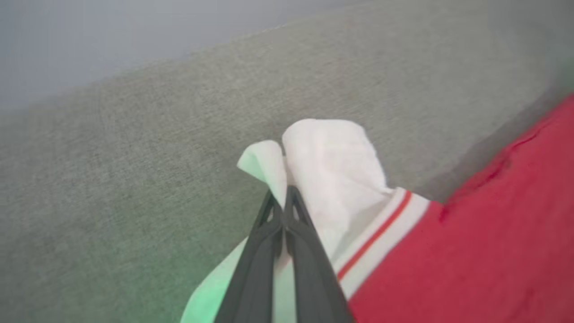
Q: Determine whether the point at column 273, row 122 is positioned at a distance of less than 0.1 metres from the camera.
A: no
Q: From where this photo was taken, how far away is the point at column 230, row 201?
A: ~0.123 metres
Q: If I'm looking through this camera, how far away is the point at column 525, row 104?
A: ~0.188 metres
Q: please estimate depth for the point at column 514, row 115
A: ~0.182 metres
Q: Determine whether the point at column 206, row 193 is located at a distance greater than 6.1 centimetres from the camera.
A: yes
